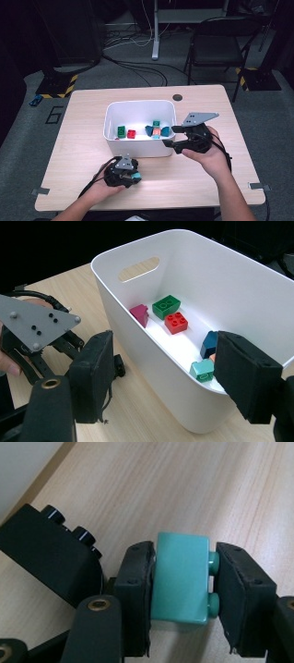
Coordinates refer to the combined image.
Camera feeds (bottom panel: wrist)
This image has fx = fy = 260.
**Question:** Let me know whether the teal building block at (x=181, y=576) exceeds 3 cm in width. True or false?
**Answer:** false

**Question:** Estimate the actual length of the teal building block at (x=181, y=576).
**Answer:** 2.9 cm

